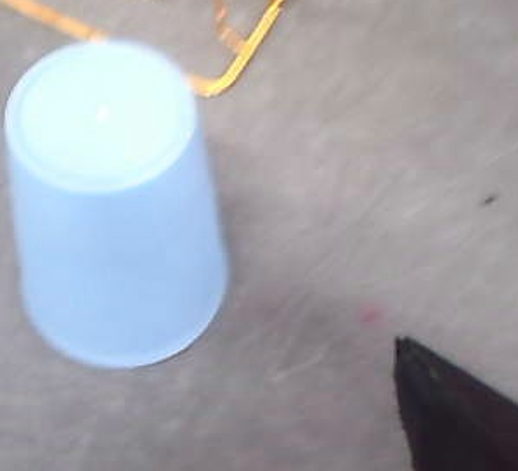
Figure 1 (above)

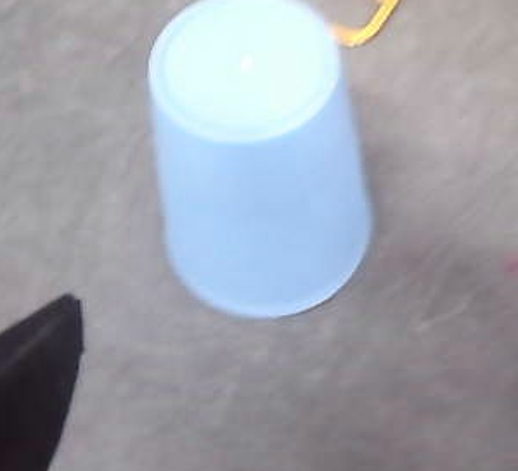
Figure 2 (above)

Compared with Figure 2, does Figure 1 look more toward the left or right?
right

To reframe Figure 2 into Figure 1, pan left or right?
right

